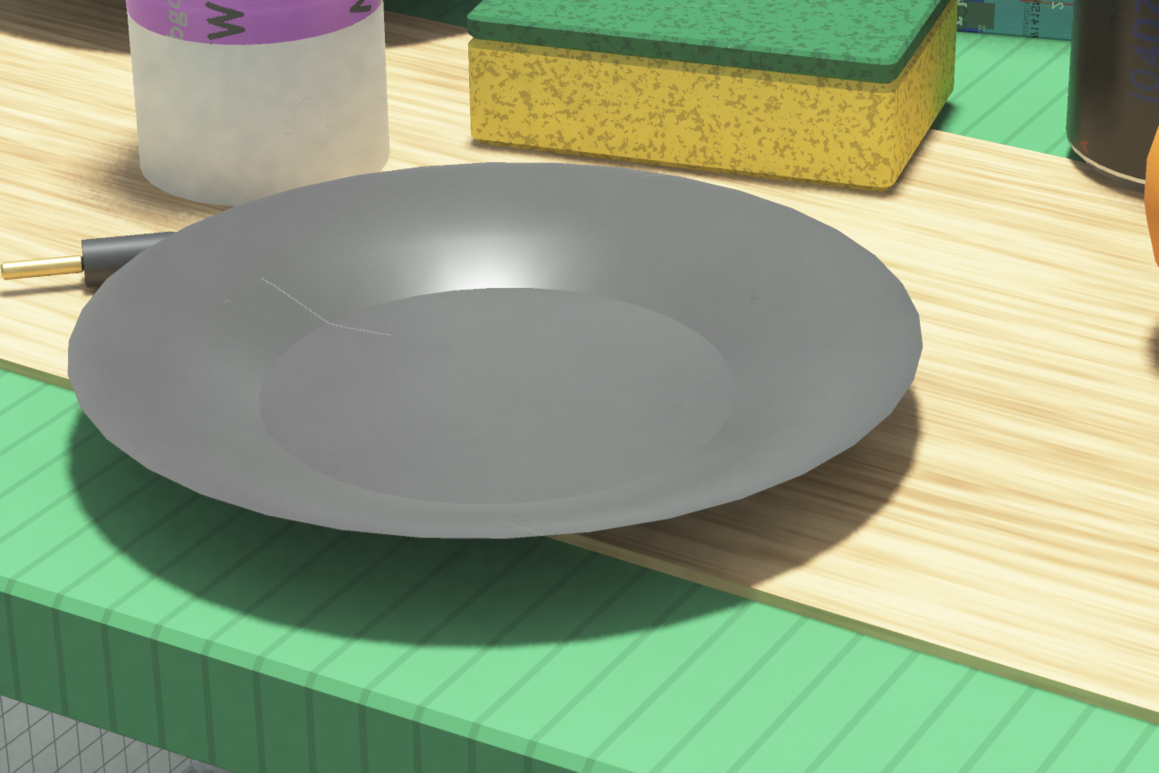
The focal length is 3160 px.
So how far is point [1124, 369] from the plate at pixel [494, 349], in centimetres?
13.0 centimetres
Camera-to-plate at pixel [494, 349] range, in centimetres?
65.6 centimetres
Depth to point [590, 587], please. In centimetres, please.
58.2 centimetres
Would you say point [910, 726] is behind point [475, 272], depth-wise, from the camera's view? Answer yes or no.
no
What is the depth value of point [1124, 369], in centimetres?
65.3 centimetres
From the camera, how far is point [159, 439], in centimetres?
59.9 centimetres
